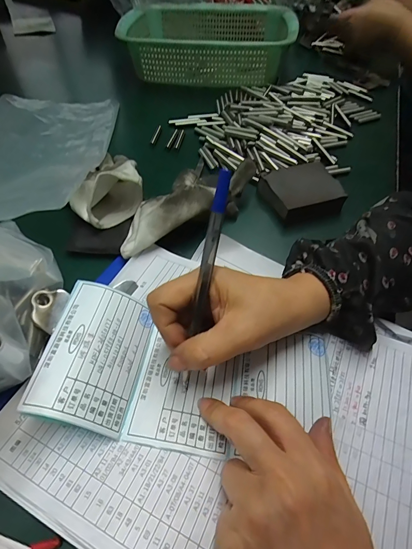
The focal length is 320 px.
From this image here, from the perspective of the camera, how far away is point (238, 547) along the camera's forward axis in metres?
0.142

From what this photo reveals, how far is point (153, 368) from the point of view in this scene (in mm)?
238

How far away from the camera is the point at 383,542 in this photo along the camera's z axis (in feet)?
0.584

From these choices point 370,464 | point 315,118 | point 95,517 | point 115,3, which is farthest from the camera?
point 115,3

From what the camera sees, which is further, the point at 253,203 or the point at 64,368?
the point at 253,203

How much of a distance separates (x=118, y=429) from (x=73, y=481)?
36 mm

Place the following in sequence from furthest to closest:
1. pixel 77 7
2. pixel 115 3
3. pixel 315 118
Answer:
1. pixel 77 7
2. pixel 115 3
3. pixel 315 118

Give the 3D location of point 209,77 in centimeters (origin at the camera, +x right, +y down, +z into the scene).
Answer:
(0.7, -33.4, 53.8)

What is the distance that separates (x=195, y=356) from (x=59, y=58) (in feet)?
4.025

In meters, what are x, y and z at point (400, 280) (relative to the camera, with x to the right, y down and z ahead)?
(0.152, 0.005, 0.247)

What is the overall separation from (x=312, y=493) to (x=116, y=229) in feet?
0.928

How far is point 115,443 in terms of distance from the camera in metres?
0.204

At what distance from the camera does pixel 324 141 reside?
1.465 feet

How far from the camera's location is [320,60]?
0.676m

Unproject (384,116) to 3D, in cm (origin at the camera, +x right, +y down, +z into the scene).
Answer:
(28.6, -25.5, 51.0)

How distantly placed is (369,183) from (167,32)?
0.537 metres

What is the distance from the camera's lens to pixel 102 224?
0.340 metres

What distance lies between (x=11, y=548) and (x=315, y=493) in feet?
0.549

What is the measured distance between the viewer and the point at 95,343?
221mm

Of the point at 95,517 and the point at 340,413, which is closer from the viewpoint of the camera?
the point at 95,517

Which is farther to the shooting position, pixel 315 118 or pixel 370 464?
pixel 315 118

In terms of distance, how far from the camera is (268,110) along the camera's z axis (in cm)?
45.3

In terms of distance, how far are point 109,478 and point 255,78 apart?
578mm
